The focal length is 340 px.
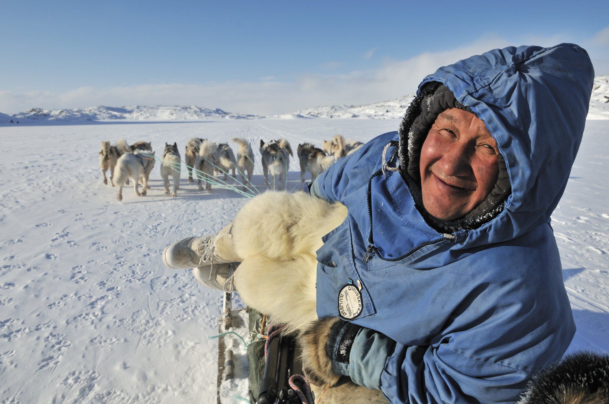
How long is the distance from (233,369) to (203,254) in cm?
78

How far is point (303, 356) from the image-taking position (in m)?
1.58

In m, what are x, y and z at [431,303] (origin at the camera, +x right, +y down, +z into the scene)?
(0.47, 0.37, 1.24)

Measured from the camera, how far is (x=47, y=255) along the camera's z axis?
3.85 meters

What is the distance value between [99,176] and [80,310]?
6.14m

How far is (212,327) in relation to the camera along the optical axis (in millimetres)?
2778

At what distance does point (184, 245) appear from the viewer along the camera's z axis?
8.13 feet

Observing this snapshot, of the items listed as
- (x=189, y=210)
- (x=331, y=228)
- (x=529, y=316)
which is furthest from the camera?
(x=189, y=210)

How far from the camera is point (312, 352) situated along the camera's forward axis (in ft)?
5.06

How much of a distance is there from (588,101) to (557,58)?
0.17 m

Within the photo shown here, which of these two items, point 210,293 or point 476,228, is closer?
point 476,228

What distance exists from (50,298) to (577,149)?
12.6ft

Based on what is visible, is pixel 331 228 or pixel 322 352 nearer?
pixel 322 352

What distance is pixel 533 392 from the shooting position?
80 centimetres

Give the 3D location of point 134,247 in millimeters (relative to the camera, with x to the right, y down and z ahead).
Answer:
(-2122, 565, 4232)

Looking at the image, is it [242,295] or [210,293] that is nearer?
[242,295]

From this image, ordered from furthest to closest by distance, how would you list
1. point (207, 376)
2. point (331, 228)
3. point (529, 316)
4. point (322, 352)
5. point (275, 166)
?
point (275, 166)
point (207, 376)
point (331, 228)
point (322, 352)
point (529, 316)

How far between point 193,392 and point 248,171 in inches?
270

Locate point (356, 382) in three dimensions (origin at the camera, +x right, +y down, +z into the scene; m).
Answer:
(0.22, 0.78, 1.46)

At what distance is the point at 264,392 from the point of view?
1.53 meters

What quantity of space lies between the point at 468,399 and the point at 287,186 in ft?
24.6

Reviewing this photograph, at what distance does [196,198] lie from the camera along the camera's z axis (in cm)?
699

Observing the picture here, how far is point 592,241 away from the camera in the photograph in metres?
4.18
